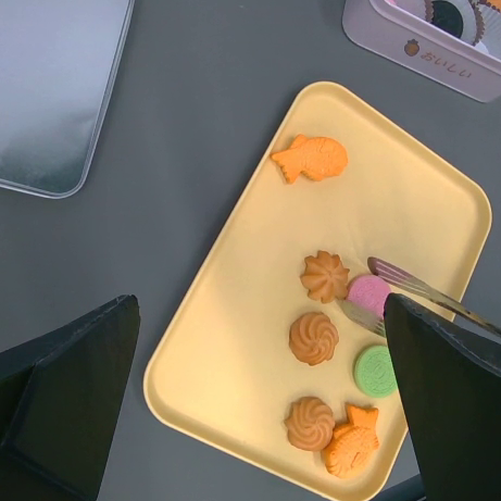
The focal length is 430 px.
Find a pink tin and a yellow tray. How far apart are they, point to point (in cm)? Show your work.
Pink tin: pixel (437, 63), depth ≈ 37.9 cm
Yellow tray: pixel (230, 315), depth ≈ 33.2 cm
Difference across the image ≈ 28.6 cm
Depth difference = 37.9 - 33.2 = 4.7 cm
Total distance = √(difference across the image² + depth difference²) = √(28.6² + 4.7²) = 29.0 cm
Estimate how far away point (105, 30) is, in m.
0.32
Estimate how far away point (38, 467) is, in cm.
8.4
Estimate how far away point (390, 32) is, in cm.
35.8
